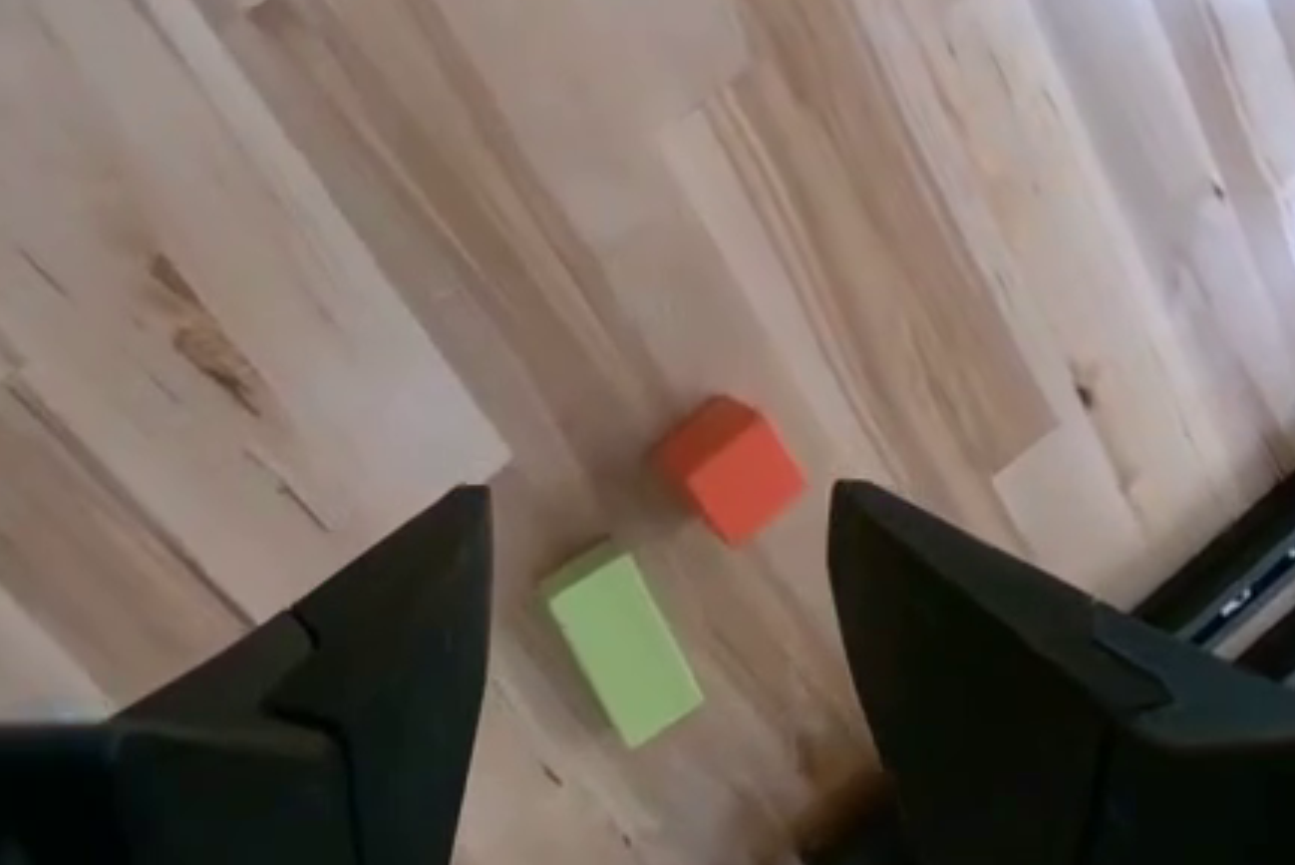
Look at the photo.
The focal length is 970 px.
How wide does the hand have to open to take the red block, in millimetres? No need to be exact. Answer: Approx. 40 mm
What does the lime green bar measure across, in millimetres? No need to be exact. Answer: Approx. 28 mm
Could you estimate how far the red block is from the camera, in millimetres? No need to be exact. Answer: Approx. 280 mm
